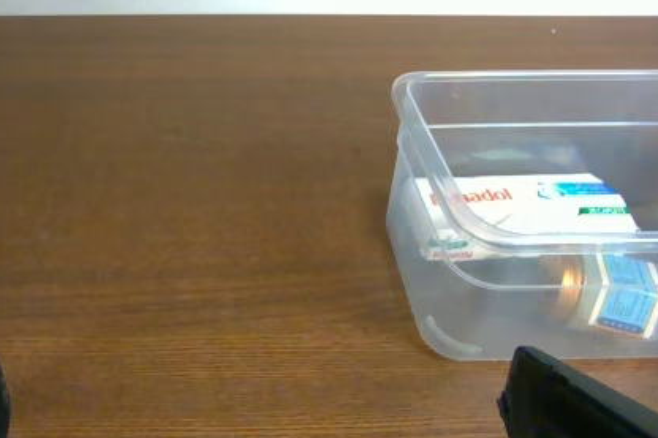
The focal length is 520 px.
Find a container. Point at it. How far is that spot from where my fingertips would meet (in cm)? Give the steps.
Where the fingertips would meet: at (256, 377), depth ≈ 9.5 cm
Container: at (647, 130), depth ≈ 31.2 cm
Forward = object depth − fingertip depth = 31.2 − 9.5 = 21.7 cm
Right of the fingertips ≈ 23.7 cm
Down from the fingertips ≈ -7.4 cm
Straight-line distance = √(forward² + right² + down²) = √(21.7² + 23.7² + (-7.4)²) = 33.0 cm
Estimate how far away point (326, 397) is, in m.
0.25
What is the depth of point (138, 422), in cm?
23.5
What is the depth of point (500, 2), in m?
0.60
